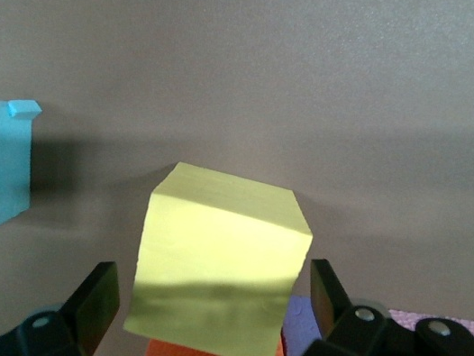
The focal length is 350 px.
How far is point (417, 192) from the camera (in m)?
0.189
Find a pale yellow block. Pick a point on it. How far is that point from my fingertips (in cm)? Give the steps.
Where the fingertips would meet: pixel (215, 267), depth ≈ 16.4 cm
Pale yellow block: pixel (218, 262), depth ≈ 13.1 cm
Forward = object depth - fingertip depth = 13.1 - 16.4 = -3.3 cm
Right of the fingertips ≈ 0.3 cm
Down from the fingertips ≈ -1.4 cm
Distance = √(forward² + right² + down²) = √((-3.3)² + 0.3² + (-1.4)²) = 3.6 cm
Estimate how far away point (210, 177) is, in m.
0.174
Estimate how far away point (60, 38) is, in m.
0.181
